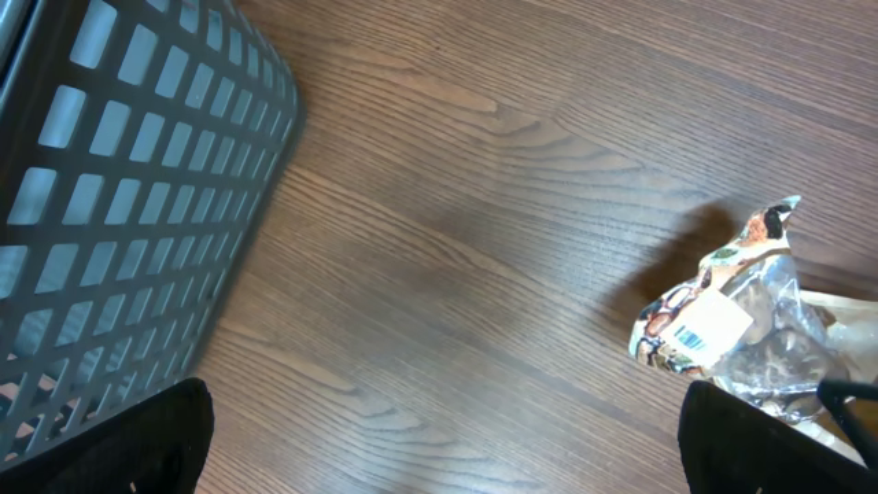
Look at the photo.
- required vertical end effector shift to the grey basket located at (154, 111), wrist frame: 3 centimeters up
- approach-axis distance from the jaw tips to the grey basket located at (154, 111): 17 centimeters
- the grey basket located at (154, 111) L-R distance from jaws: 15 centimeters left
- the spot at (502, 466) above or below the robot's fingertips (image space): below
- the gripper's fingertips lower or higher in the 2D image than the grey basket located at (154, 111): lower
